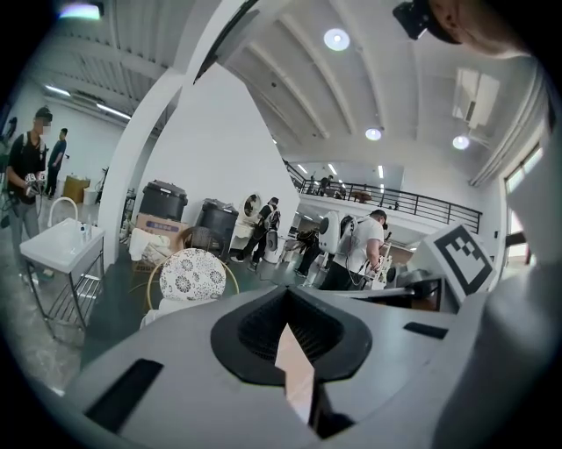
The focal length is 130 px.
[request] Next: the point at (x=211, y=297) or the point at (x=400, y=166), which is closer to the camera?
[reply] The point at (x=211, y=297)
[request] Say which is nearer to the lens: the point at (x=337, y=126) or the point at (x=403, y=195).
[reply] The point at (x=403, y=195)
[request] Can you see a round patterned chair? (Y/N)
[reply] Y
